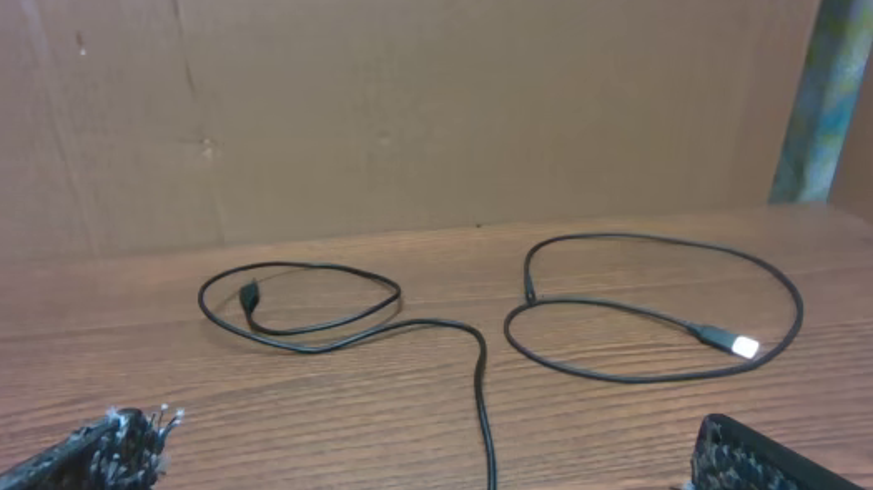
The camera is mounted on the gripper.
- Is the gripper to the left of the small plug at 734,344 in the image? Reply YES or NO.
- YES
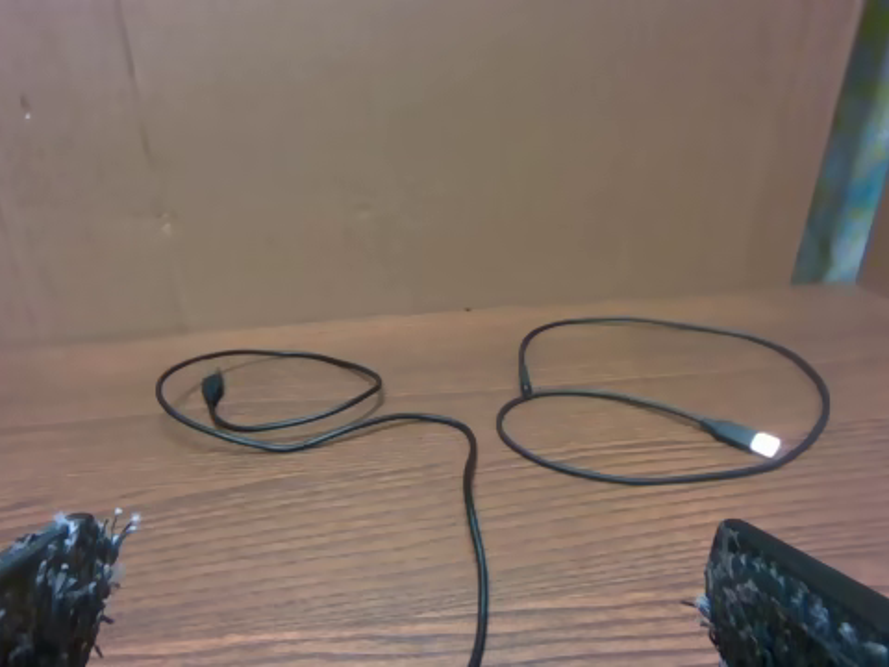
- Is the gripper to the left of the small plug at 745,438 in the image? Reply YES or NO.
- YES
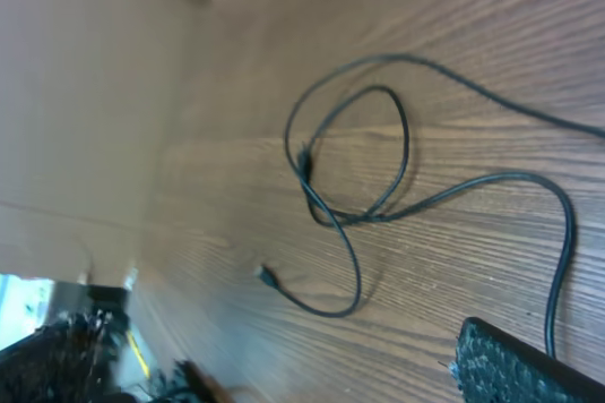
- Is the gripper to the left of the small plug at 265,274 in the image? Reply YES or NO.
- NO
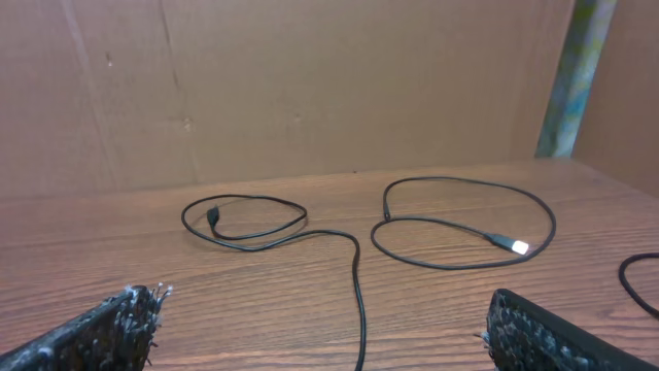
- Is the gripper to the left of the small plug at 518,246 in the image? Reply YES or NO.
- YES
